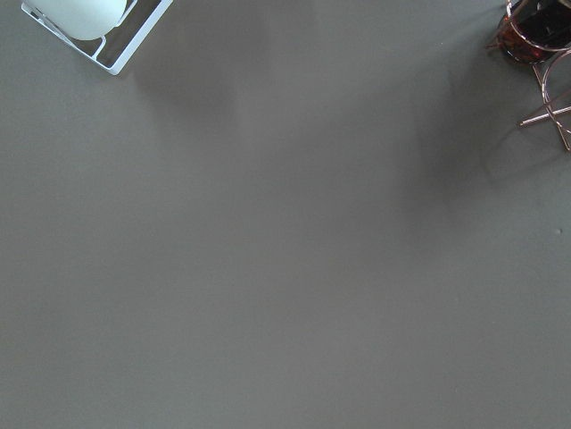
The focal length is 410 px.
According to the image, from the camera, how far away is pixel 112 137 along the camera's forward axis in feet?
1.45

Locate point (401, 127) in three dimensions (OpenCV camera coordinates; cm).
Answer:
(12.0, -9.2, 42.9)

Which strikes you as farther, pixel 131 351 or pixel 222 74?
pixel 222 74

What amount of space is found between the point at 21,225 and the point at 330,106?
0.35 m

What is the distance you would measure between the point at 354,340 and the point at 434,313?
3.27 inches

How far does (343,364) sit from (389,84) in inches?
11.35

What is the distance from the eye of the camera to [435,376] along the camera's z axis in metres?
0.40

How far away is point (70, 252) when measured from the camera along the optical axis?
1.411 ft

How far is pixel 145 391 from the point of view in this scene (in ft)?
1.35

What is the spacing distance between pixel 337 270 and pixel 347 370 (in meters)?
0.10

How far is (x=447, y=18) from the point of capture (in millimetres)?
440

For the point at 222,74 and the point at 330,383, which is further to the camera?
the point at 222,74

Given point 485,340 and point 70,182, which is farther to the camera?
point 70,182

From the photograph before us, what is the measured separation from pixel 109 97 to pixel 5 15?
160 millimetres

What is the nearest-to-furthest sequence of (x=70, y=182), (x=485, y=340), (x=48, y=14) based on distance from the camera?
(x=48, y=14), (x=485, y=340), (x=70, y=182)

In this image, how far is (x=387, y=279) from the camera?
0.41 metres

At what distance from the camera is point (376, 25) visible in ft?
1.45

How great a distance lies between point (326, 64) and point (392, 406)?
1.150ft

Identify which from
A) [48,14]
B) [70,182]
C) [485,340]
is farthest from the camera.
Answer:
[70,182]

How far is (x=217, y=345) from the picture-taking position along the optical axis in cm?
41.3

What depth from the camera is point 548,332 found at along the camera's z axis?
1.311ft

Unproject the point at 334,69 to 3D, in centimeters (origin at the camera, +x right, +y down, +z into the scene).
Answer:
(5.1, -15.6, 43.9)

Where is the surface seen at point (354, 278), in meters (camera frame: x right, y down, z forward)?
(0.068, 0.061, 0.414)
